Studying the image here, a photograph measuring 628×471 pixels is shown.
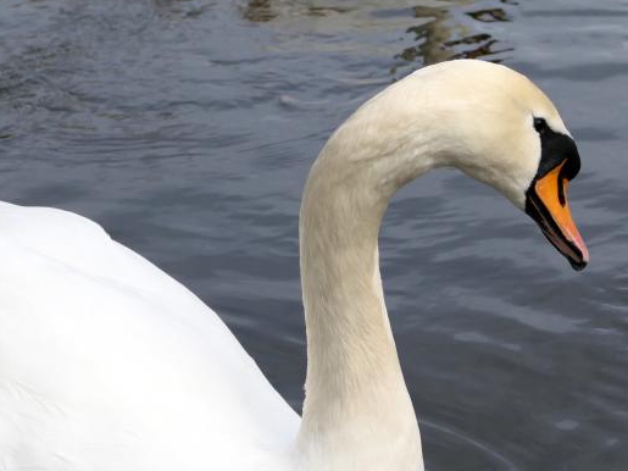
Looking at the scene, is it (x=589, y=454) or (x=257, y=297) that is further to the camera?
(x=257, y=297)

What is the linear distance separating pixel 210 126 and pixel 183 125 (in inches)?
5.1

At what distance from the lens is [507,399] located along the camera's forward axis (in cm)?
525

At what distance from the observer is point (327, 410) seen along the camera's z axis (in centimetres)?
433

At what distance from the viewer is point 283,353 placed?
5.59m

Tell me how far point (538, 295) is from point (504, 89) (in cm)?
226

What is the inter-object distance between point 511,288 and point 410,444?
1.72 m

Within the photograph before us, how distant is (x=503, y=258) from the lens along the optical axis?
6.27m

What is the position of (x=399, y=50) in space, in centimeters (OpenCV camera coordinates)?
(46, -100, 864)

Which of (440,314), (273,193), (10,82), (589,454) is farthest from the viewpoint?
(10,82)

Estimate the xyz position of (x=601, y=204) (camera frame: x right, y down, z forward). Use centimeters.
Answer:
(119, -13, 667)

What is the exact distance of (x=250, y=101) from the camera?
7.91m

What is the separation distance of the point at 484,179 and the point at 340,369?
0.70m

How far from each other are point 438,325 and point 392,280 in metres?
0.42

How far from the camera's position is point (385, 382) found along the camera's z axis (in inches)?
171

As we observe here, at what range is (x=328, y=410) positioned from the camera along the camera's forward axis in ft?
14.2

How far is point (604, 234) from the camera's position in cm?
641

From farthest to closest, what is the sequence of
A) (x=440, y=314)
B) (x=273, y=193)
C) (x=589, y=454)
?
(x=273, y=193)
(x=440, y=314)
(x=589, y=454)

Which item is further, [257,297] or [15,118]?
[15,118]

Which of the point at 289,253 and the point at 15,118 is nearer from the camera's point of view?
the point at 289,253

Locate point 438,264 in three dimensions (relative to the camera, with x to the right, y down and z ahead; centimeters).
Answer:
(48, 11, 622)

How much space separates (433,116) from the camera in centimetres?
381

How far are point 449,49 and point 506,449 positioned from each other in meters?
4.13
